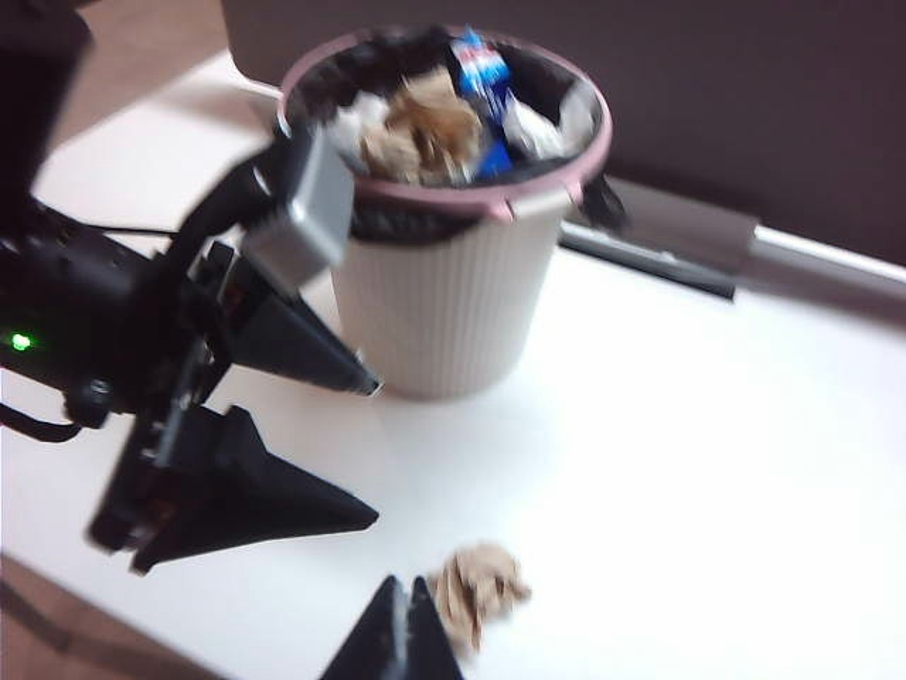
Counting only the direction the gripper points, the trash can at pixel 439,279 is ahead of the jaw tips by 14.3 inches.
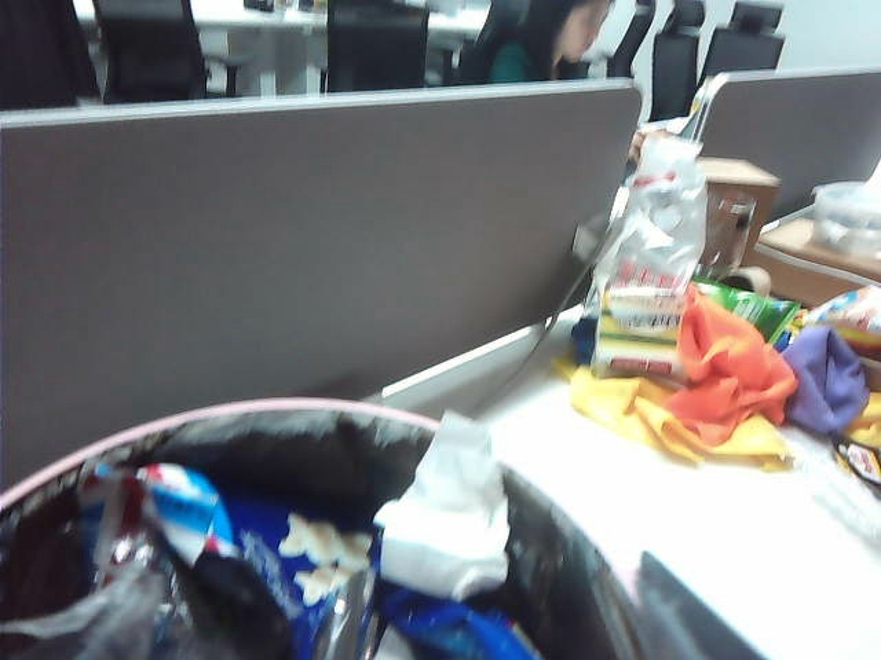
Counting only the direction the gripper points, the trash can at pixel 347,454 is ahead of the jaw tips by 6.2 inches.
